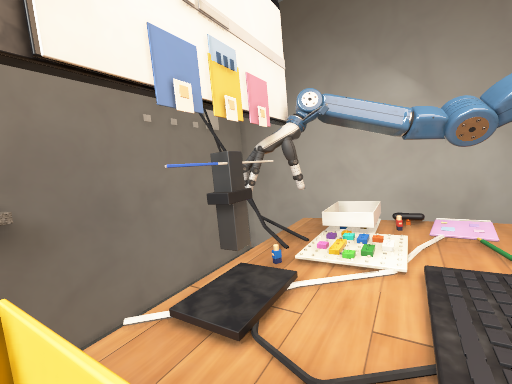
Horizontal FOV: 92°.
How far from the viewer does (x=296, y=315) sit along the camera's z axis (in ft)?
1.608

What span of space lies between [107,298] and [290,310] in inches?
58.37

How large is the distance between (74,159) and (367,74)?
87.05 inches

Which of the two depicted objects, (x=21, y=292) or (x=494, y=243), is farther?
(x=21, y=292)

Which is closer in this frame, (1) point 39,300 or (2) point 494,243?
(2) point 494,243

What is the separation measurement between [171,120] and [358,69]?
161.2 cm

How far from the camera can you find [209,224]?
7.591ft

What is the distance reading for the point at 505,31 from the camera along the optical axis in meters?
1.597

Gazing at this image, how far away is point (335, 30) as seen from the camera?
2.126m

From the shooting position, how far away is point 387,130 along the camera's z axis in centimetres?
72.7

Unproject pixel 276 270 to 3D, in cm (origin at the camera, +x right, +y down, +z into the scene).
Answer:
(5.4, 20.7, 64.6)

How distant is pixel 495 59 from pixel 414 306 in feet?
6.736

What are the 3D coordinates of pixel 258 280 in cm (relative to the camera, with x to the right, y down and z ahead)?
(0.6, 21.6, 59.9)

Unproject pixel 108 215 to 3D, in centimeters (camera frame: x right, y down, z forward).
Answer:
(-92.8, 14.8, 154.4)

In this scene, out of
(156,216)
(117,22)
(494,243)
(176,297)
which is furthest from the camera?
(156,216)

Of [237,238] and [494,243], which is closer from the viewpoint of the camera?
[237,238]

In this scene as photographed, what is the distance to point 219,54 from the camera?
493 mm

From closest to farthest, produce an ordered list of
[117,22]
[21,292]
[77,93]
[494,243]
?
[117,22], [494,243], [21,292], [77,93]

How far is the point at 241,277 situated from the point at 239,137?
2.298 m

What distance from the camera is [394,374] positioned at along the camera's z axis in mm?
327

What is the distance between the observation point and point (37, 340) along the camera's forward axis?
155 millimetres

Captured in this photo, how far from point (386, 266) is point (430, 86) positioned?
1.829 m

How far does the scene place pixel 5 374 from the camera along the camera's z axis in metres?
0.202
